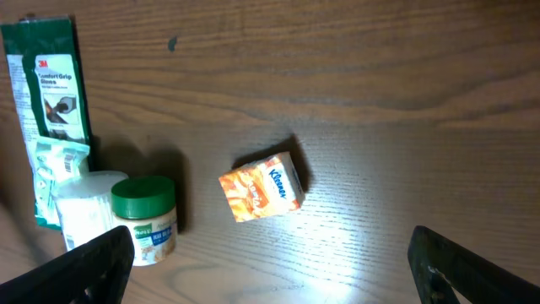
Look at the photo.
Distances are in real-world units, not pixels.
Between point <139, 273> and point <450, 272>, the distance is 43 cm.
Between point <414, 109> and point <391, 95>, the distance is 2 cm.
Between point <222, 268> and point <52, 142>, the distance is 28 cm.
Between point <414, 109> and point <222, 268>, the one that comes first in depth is point <414, 109>.
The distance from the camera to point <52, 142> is 36 cm.
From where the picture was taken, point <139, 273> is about 40 cm away.
